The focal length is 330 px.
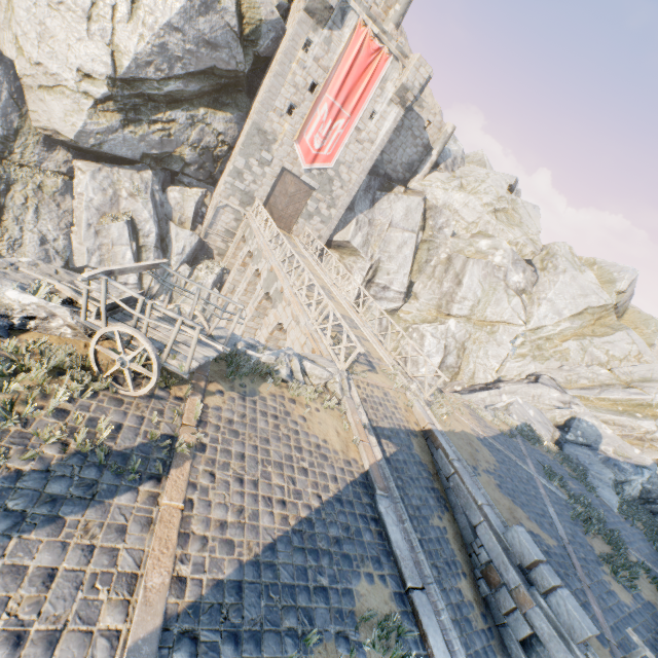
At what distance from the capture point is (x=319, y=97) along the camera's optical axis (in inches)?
854

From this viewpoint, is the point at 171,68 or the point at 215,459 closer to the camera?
the point at 215,459

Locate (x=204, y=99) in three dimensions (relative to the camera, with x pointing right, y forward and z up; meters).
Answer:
(-7.97, 21.00, 14.67)

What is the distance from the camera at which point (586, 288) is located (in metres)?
26.4

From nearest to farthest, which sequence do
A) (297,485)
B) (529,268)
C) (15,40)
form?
(297,485) → (15,40) → (529,268)

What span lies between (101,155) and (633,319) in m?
43.6

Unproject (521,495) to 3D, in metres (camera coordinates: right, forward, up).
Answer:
(6.32, 10.79, -5.45)

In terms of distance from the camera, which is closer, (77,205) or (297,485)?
(297,485)

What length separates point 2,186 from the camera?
17078 millimetres

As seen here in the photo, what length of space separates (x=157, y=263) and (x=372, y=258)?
24101mm

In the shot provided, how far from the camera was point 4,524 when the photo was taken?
339 centimetres

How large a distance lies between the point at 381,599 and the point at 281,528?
1871 millimetres

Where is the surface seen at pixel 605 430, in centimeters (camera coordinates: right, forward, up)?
(1624, 1936, -596)

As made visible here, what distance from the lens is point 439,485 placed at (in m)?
9.60

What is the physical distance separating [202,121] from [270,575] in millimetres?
24740

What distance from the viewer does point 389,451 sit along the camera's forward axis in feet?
30.5

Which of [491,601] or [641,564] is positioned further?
[641,564]

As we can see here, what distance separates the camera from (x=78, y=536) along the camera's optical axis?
12.0ft

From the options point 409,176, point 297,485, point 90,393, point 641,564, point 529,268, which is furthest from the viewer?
point 409,176

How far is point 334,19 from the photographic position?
65.0ft

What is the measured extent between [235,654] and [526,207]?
38795mm

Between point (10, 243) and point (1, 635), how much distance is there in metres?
21.4

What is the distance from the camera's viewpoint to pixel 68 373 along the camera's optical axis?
5230 millimetres
